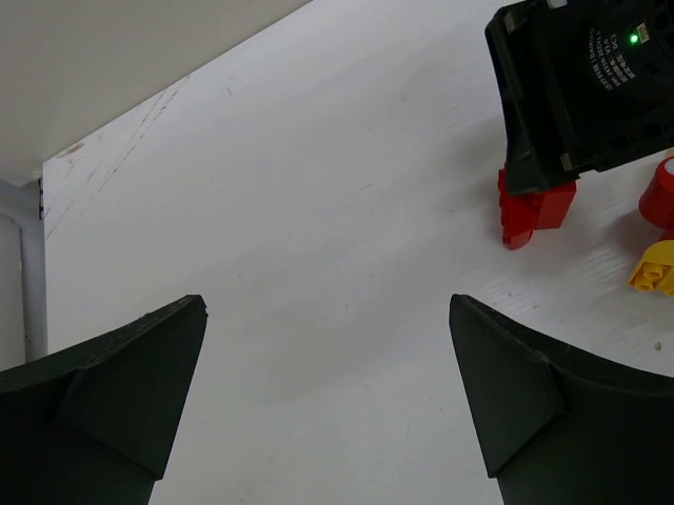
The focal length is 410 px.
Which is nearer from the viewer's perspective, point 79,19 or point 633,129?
point 633,129

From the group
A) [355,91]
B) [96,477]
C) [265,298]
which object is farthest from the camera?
[355,91]

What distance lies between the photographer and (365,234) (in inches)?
14.61

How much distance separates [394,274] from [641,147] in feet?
0.630

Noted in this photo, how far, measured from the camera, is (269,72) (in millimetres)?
478

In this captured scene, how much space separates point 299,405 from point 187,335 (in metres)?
0.227

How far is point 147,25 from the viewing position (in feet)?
1.514

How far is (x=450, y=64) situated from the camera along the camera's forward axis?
40.0 cm

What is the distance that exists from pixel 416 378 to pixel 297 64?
362 mm

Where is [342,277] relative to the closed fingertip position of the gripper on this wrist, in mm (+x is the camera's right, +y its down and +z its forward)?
(8, 0, 216)

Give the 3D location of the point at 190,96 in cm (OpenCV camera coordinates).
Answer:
(-18.7, -20.2, 51.0)

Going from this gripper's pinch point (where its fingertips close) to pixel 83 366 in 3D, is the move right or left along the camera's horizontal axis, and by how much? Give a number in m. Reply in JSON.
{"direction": "left", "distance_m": 0.047}

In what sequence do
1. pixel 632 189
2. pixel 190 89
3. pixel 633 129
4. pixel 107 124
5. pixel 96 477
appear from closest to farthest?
pixel 96 477
pixel 633 129
pixel 632 189
pixel 190 89
pixel 107 124

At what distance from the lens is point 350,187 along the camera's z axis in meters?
0.392

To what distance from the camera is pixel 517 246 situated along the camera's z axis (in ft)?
1.058

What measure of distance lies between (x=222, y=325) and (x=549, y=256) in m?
0.289

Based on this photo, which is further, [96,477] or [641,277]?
[641,277]

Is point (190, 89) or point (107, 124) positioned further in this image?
point (107, 124)

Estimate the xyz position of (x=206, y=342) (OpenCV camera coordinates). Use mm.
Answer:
(-126, 80, 389)

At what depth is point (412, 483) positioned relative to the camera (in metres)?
0.295

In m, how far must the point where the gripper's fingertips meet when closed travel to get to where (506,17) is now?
0.182

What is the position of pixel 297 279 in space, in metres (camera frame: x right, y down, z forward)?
(-0.039, 0.019, 0.379)

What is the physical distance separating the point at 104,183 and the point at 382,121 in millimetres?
355

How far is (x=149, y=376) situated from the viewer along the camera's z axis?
0.109 m

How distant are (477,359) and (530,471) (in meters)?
0.036

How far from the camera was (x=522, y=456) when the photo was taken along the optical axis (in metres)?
0.091

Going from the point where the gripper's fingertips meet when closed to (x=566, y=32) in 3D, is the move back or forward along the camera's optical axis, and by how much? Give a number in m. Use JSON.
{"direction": "forward", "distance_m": 0.051}
